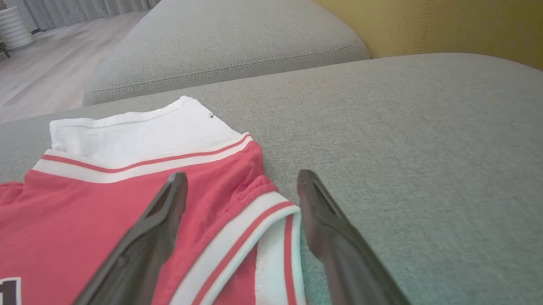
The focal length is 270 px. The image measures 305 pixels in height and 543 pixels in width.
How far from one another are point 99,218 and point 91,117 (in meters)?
0.17

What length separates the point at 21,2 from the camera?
108.98 inches

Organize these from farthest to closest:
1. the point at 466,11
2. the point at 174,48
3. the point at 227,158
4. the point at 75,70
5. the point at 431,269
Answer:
the point at 75,70, the point at 174,48, the point at 466,11, the point at 227,158, the point at 431,269

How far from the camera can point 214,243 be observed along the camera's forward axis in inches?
5.06

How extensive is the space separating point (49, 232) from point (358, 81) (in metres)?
0.28

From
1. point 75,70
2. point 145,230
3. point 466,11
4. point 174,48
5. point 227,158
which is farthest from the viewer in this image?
point 75,70

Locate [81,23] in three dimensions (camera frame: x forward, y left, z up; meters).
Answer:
(2.978, 2.232, 1.530)

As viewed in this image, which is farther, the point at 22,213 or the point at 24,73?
the point at 24,73

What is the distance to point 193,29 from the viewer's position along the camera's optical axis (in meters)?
0.57

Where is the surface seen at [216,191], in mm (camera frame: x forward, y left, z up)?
(150, 31, -22)

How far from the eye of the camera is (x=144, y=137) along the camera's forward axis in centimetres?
20.7

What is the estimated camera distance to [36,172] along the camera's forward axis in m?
0.17

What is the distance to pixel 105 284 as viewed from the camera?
0.06 m

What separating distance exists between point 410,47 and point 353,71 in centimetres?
22.6

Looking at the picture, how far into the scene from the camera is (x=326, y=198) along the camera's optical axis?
0.309 ft

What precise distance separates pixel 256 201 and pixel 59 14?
4.11 metres

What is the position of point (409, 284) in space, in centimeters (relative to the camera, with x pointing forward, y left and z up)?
(12.3, -5.9, -5.7)

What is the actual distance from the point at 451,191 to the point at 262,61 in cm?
37.7

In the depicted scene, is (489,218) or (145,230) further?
(489,218)

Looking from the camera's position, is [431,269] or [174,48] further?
[174,48]

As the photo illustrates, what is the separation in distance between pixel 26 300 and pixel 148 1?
3716mm

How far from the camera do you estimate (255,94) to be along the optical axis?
274 millimetres

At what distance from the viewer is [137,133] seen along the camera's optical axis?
0.21 m
